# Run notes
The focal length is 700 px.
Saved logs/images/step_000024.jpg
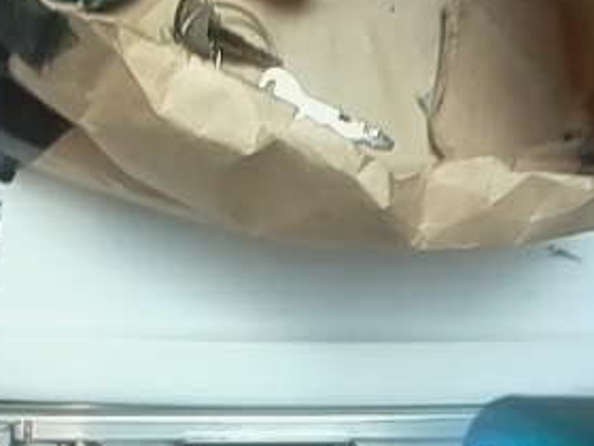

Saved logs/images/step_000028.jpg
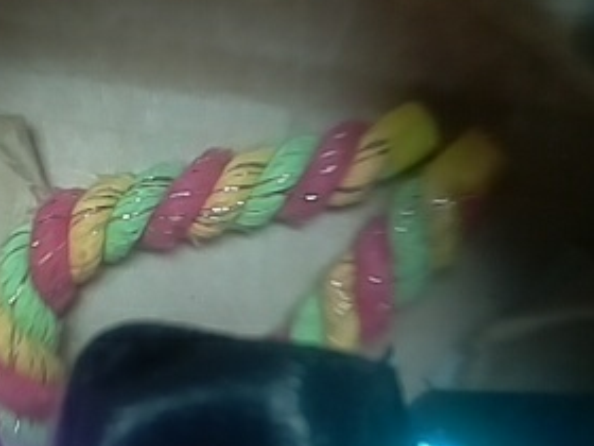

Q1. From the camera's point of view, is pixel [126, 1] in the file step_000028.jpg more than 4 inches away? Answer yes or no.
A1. yes

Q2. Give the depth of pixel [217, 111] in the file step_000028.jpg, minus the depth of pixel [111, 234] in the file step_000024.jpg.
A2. -5.2 inches

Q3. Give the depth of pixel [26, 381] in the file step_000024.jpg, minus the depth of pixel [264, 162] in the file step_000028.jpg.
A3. 4.9 inches

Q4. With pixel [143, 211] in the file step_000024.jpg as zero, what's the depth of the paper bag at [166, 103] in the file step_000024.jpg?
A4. approximately -3.9 inches

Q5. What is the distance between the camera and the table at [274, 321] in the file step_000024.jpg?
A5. approximately 11.5 inches

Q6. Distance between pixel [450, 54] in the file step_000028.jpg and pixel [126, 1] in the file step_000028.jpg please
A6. approximately 2.6 inches

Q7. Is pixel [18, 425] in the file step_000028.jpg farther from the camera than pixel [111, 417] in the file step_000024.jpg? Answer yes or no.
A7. no

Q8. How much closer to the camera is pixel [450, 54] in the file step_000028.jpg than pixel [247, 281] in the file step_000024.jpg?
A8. 5.7 inches

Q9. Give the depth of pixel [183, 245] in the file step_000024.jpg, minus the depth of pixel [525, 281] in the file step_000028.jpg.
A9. 5.1 inches

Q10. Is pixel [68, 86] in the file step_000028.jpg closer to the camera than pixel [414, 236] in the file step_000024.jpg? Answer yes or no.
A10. yes

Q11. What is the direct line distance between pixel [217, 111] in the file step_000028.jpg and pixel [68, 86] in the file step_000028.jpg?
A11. approximately 1.3 inches

